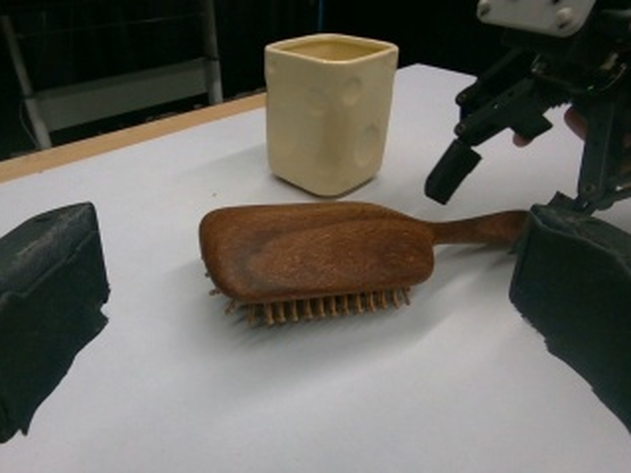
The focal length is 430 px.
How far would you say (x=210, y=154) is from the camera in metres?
0.421

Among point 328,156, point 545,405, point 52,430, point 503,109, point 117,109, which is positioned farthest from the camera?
point 117,109

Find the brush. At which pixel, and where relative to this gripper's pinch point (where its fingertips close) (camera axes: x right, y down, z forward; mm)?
(316, 245), offset (-1, -2, 124)

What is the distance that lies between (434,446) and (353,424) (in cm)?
3.5

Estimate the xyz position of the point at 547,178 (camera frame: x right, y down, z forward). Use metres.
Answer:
(0.207, -0.052, 0.402)

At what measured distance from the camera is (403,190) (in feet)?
1.225

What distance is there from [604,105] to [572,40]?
0.121ft

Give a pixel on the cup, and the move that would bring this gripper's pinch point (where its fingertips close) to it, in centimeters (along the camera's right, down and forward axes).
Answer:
(330, 111), offset (0.9, -9.5, 19.0)

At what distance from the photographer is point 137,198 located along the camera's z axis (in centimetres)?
34.5

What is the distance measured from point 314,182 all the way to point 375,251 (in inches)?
4.79

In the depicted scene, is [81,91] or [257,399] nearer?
[257,399]

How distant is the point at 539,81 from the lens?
253mm

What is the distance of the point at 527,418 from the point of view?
20.4 centimetres

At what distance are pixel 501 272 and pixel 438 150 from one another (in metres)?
0.187

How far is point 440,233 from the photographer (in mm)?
274

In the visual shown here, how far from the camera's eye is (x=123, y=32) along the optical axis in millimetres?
1775

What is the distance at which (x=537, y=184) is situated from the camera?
0.392 m

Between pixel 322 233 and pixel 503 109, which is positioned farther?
pixel 503 109

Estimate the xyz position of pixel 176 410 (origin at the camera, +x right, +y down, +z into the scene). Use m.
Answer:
(-0.064, 0.081, 0.192)
